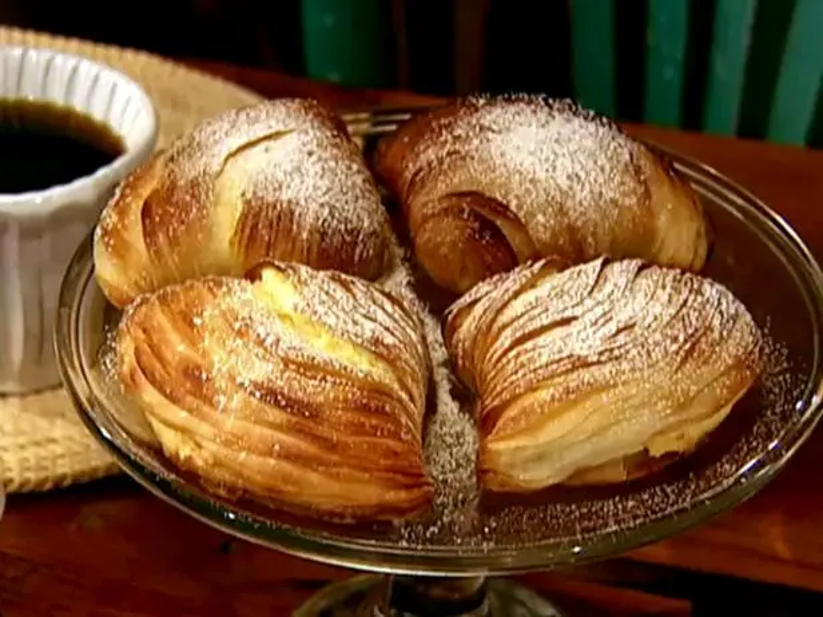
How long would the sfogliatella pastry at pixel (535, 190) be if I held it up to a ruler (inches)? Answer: 4.4 inches
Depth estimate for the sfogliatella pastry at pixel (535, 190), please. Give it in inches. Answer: 29.4 inches
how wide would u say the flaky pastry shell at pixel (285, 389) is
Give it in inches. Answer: 2.8 inches
